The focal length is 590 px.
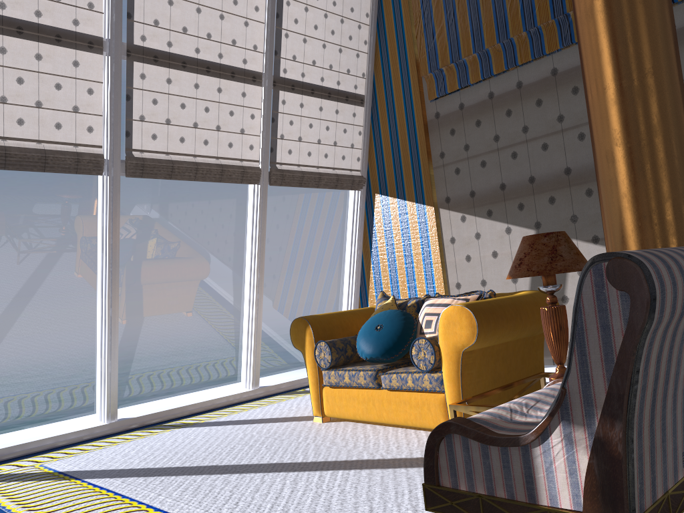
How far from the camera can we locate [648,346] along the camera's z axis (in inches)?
57.8

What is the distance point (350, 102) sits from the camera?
6648mm

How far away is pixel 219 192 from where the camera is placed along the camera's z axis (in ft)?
96.3

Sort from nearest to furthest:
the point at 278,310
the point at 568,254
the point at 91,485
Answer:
the point at 568,254 < the point at 91,485 < the point at 278,310

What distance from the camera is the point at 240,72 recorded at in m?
5.62

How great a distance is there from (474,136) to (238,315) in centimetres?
2477

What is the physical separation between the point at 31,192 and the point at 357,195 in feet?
72.6

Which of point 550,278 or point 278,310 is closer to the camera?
point 550,278

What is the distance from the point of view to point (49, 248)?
963 inches

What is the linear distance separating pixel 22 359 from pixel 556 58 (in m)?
24.2

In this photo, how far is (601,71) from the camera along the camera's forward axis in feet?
10.5

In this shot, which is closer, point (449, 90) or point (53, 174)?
point (449, 90)

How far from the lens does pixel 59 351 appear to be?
960 inches

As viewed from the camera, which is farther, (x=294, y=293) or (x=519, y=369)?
(x=294, y=293)

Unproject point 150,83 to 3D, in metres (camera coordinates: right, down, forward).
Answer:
(-1.73, -1.52, 5.02)

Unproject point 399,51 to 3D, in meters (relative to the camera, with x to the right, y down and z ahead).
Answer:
(0.49, -2.33, 6.53)

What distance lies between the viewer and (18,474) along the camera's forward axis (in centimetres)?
398

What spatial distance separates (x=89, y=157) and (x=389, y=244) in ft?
10.8

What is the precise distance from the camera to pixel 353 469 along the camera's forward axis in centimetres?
323

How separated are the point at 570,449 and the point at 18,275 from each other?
26.0 m

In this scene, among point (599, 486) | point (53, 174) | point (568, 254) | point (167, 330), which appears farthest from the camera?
point (167, 330)

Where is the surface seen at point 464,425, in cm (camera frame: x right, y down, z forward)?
(33, 50, 180)

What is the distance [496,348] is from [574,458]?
7.16 ft
